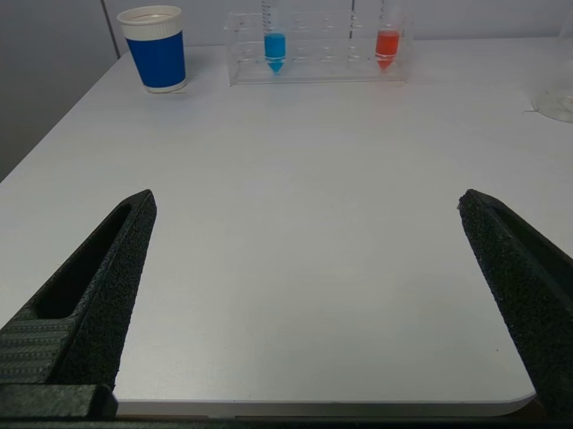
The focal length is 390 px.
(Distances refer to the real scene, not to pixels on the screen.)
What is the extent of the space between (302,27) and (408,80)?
23.2 cm

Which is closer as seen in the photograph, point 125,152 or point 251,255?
point 251,255

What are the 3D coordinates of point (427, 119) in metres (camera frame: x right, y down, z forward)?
(0.160, -0.108, 0.439)

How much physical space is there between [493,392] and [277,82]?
445 mm

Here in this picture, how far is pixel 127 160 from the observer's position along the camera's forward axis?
15.35 inches

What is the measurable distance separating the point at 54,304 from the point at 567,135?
1.591ft

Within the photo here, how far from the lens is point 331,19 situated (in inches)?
25.27

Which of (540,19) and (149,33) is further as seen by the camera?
(540,19)

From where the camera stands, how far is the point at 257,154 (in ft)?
1.289

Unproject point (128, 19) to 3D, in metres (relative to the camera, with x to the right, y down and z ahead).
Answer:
(-0.203, -0.250, 0.483)

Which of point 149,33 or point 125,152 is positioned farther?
point 149,33

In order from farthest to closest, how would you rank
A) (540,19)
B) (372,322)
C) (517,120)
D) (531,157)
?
1. (540,19)
2. (517,120)
3. (531,157)
4. (372,322)

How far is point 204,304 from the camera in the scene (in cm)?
25.6

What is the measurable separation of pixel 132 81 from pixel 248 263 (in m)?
0.410

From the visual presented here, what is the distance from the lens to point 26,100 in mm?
769

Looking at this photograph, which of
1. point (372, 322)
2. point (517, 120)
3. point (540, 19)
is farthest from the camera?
point (540, 19)

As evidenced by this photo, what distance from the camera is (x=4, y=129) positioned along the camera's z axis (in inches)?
32.28

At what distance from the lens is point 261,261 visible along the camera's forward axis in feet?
0.928

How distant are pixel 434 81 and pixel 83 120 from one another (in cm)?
45.7

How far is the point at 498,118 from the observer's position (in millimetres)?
437

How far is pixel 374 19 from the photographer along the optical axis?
0.642 m

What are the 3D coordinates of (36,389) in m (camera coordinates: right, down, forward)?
(-0.039, 0.028, 0.059)

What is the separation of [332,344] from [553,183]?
260 millimetres
